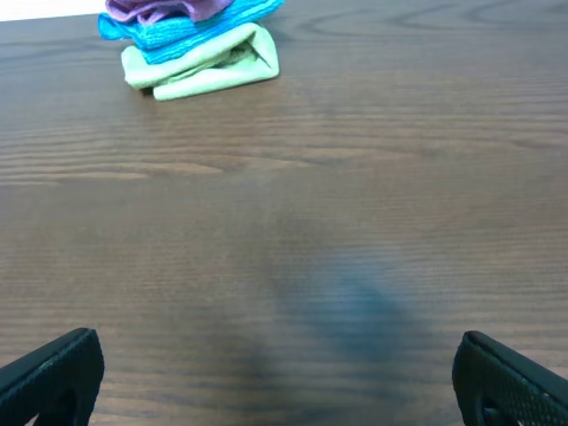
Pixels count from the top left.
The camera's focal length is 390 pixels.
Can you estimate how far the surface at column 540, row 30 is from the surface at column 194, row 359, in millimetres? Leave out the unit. 507
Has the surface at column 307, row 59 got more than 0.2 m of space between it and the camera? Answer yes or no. Yes.
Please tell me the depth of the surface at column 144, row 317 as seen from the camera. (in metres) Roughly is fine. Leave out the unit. 0.23
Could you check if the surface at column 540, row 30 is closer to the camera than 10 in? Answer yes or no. No.
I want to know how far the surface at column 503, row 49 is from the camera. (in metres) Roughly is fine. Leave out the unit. 0.42
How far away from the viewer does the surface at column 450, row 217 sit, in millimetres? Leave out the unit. 274
